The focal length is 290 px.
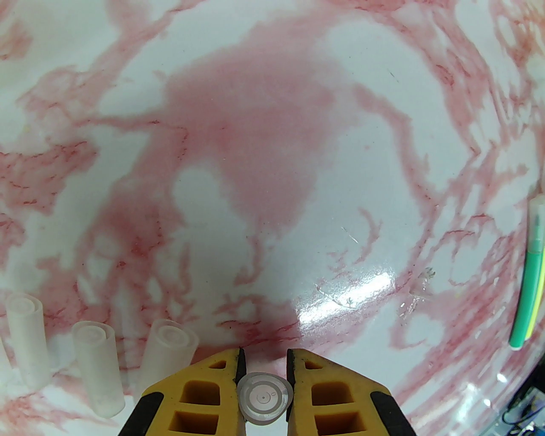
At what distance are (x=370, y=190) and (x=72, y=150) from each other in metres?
0.10

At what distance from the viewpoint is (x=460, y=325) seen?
0.12 metres

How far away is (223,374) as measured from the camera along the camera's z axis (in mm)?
72

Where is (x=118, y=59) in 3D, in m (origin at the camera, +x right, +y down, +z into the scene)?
(-0.043, -0.047, 0.066)

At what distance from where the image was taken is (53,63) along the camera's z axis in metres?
0.06

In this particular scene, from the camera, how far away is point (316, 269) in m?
0.09

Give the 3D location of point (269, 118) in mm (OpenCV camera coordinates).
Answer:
(1, -29, 80)

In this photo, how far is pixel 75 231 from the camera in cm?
7.3

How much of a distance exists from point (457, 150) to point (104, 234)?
0.14 meters

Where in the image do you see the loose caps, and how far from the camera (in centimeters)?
[96, 371], 8.1 centimeters

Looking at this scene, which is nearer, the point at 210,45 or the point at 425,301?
the point at 210,45

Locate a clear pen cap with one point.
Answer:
[265, 398]

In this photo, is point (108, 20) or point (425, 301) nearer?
point (108, 20)

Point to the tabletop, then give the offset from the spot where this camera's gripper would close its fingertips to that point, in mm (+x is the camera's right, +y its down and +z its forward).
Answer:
(272, 170), offset (7, -60, -8)

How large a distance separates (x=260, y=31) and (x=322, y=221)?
0.06m

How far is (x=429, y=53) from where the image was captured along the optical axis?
0.09m

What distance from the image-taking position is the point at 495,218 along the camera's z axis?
11.4cm

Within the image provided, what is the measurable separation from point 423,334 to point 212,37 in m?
0.15

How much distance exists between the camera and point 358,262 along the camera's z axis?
0.10 meters

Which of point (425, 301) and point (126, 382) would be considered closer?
point (126, 382)
